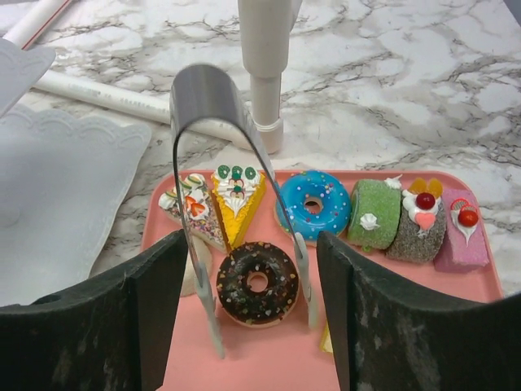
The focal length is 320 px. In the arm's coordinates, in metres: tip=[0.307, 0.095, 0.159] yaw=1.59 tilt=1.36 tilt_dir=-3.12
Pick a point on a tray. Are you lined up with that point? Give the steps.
Tray: pixel (279, 358)
Spot straight below the gripper: (265, 290)
Error right in the picture ≈ 0.008 m
Error up in the picture ≈ -0.047 m
Picture right, in the arm's axes = (cos(yaw), sin(yaw)) = (cos(1.59), sin(1.59)) = (-0.019, 1.000)
Picture up, in the arm's axes = (-sin(yaw), cos(yaw)) = (-1.000, -0.019)
Move = error right * picture right + error up * picture up = 0.008 * (-0.019, 1.000) + (-0.047) * (-1.000, -0.019) = (0.047, 0.009) m
Target = tip + move = (0.307, 0.095) + (0.047, 0.009) = (0.354, 0.104) m
Distance to move = sqrt(0.047^2 + 0.009^2) = 0.048 m
Lined up (within 0.02 m)? 0.048 >= 0.02, so no
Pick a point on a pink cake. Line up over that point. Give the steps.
Pink cake: pixel (464, 254)
Spot straight below the gripper: (265, 290)
Error right in the picture ≈ 0.157 m
Error up in the picture ≈ 0.023 m
Picture right, in the arm's axes = (cos(yaw), sin(yaw)) = (cos(1.59), sin(1.59)) = (-0.019, 1.000)
Picture up, in the arm's axes = (-sin(yaw), cos(yaw)) = (-1.000, -0.019)
Move = error right * picture right + error up * picture up = 0.157 * (-0.019, 1.000) + 0.023 * (-1.000, -0.019) = (-0.026, 0.157) m
Target = tip + move = (0.307, 0.095) + (-0.026, 0.157) = (0.281, 0.252) m
Distance to move = sqrt((-0.026)^2 + 0.157^2) = 0.159 m
Lined up before moving (within 0.02 m)? 0.159 >= 0.02, so no
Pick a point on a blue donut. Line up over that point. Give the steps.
Blue donut: pixel (308, 186)
Spot straight below the gripper: (265, 290)
Error right in the picture ≈ 0.040 m
Error up in the picture ≈ 0.088 m
Picture right, in the arm's axes = (cos(yaw), sin(yaw)) = (cos(1.59), sin(1.59)) = (-0.019, 1.000)
Picture up, in the arm's axes = (-sin(yaw), cos(yaw)) = (-1.000, -0.019)
Move = error right * picture right + error up * picture up = 0.040 * (-0.019, 1.000) + 0.088 * (-1.000, -0.019) = (-0.089, 0.038) m
Target = tip + move = (0.307, 0.095) + (-0.089, 0.038) = (0.218, 0.133) m
Distance to move = sqrt((-0.089)^2 + 0.038^2) = 0.097 m
Lined up before moving (within 0.02 m)? 0.097 >= 0.02, so no
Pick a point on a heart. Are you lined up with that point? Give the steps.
Heart: pixel (426, 220)
Spot straight below the gripper: (265, 290)
Error right in the picture ≈ 0.125 m
Error up in the picture ≈ 0.045 m
Picture right, in the arm's axes = (cos(yaw), sin(yaw)) = (cos(1.59), sin(1.59)) = (-0.019, 1.000)
Picture up, in the arm's axes = (-sin(yaw), cos(yaw)) = (-1.000, -0.019)
Move = error right * picture right + error up * picture up = 0.125 * (-0.019, 1.000) + 0.045 * (-1.000, -0.019) = (-0.047, 0.124) m
Target = tip + move = (0.307, 0.095) + (-0.047, 0.124) = (0.260, 0.219) m
Distance to move = sqrt((-0.047)^2 + 0.124^2) = 0.133 m
Lined up (within 0.02 m)? 0.133 >= 0.02, so no
